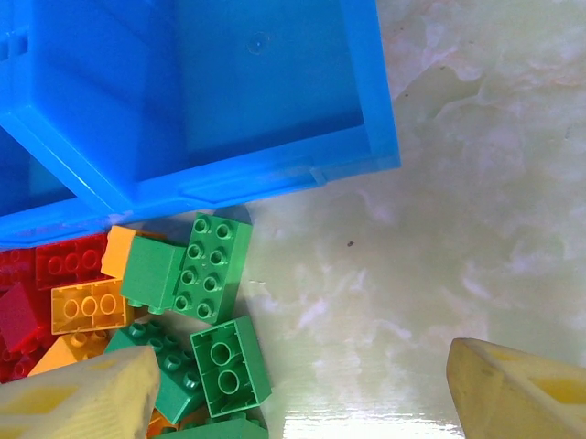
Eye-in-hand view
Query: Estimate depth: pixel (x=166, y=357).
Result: 214 mm.
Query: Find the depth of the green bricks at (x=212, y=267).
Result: 215 mm.
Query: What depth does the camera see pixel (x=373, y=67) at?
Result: 143 mm.
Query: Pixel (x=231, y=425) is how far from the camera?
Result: 191 mm.
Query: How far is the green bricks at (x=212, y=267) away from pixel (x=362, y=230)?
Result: 92 mm.
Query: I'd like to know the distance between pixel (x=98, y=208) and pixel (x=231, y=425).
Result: 138 mm.
